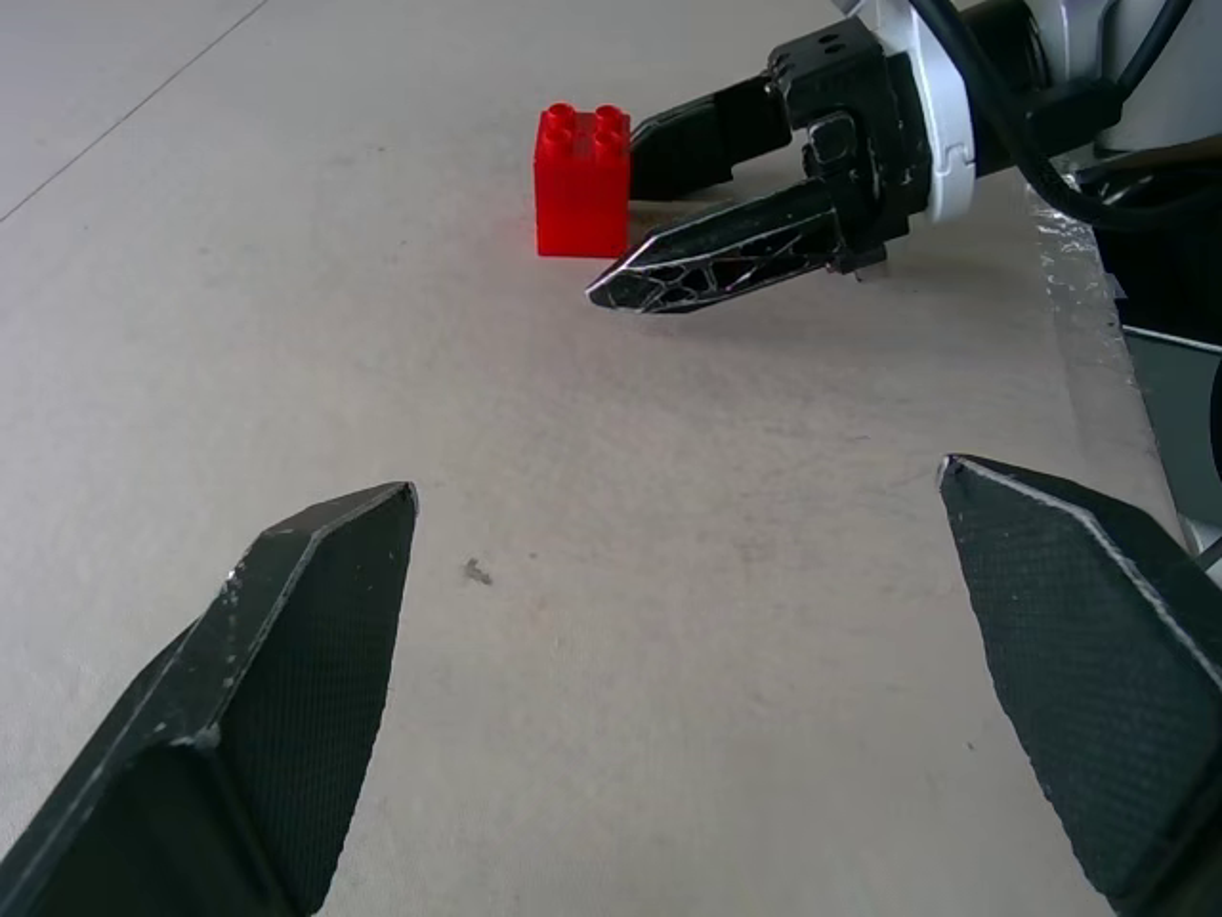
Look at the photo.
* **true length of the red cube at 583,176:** 4.7cm
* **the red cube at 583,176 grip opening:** 3.2cm
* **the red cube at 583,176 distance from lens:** 23.8cm
